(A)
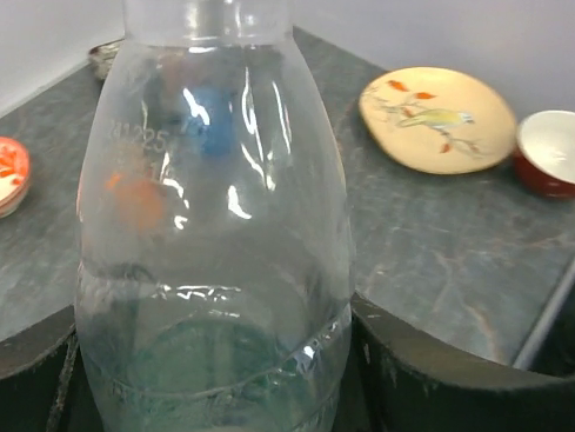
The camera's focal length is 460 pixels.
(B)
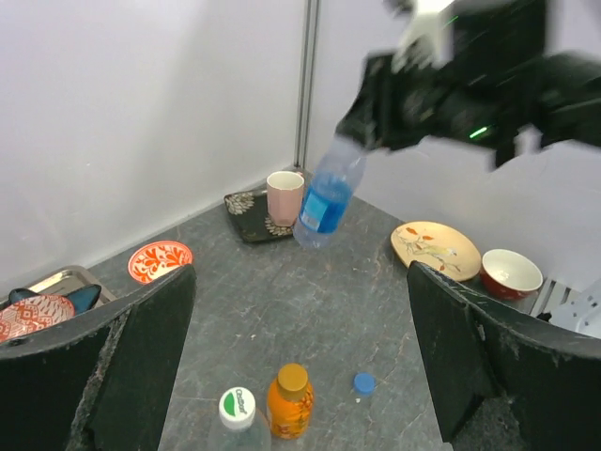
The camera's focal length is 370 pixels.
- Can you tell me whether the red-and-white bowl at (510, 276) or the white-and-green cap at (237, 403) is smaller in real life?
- the white-and-green cap
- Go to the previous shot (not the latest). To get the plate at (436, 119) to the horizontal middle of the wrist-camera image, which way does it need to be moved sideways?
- left
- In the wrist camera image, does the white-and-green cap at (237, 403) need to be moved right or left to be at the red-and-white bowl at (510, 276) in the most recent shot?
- right
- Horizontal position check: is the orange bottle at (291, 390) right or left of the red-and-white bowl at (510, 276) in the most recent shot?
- left
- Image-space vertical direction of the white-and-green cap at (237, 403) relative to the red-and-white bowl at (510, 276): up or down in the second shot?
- down
